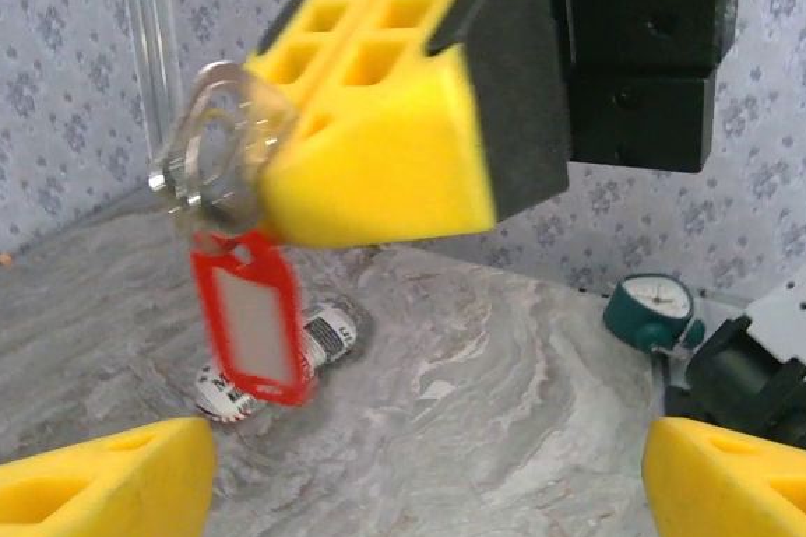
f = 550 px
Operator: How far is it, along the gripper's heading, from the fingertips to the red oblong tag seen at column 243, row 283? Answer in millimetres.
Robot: The red oblong tag seen at column 243, row 283 lies ahead of the gripper tips, along the gripper axis, by 13 millimetres.
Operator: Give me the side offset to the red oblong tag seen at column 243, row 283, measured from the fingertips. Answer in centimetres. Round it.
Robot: For the fingers to line up with the red oblong tag seen at column 243, row 283, the hand should shift 3 centimetres left.
